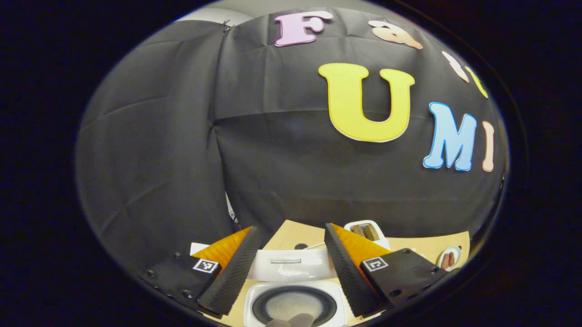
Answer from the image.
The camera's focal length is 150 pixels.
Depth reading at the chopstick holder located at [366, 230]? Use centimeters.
38.6 centimeters.
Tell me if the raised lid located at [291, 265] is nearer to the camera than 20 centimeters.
Yes.
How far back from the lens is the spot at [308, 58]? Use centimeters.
43.1 centimeters.
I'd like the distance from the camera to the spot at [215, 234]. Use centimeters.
68.4 centimeters.
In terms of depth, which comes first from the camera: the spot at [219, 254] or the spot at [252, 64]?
The spot at [219, 254].
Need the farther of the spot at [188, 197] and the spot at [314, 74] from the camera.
The spot at [188, 197].
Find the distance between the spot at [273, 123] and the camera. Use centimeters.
57.3 centimeters.
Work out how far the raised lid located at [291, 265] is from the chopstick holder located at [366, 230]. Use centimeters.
38.5 centimeters.
